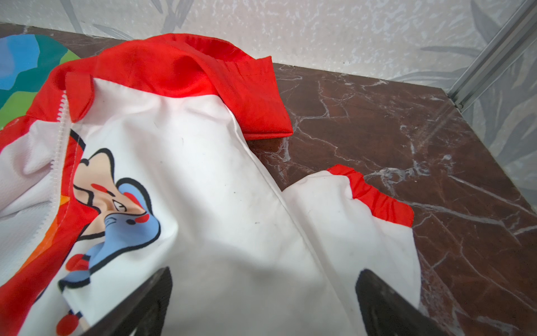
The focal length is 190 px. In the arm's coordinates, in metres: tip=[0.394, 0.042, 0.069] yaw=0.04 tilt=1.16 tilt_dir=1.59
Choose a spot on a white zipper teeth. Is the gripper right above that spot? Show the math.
White zipper teeth: pixel (59, 139)
Where the gripper would land: (254, 297)
Offset right in the image ≈ -0.153 m
Offset up in the image ≈ 0.088 m
Image right, in the arm's axes = (cos(yaw), sin(yaw)) = (cos(0.04), sin(0.04)) = (0.999, 0.040)
Image up, in the arm's axes = (-sin(yaw), cos(yaw)) = (-0.040, 0.999)
Move = offset right × image right + offset up × image up = -0.153 × (0.999, 0.040) + 0.088 × (-0.040, 0.999) = (-0.156, 0.082) m
New position = tip + move = (0.394, 0.042) + (-0.156, 0.082) = (0.238, 0.124) m
Length of the move = √((-0.156)² + 0.082²) = 0.176 m
Lined up (within 0.02 m)? 0.176 ≥ 0.02, so no
